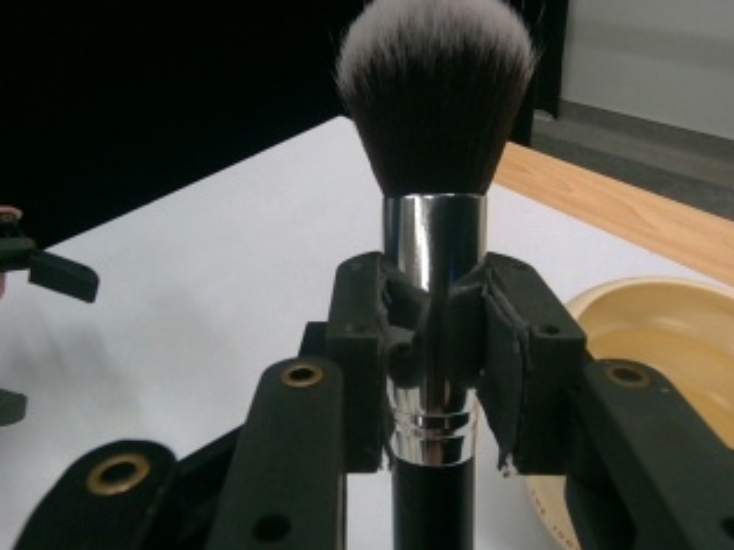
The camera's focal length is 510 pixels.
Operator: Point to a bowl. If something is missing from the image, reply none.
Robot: (707, 381)
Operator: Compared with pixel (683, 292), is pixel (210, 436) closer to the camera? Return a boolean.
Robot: False
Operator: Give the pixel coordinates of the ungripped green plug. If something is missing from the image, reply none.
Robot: none
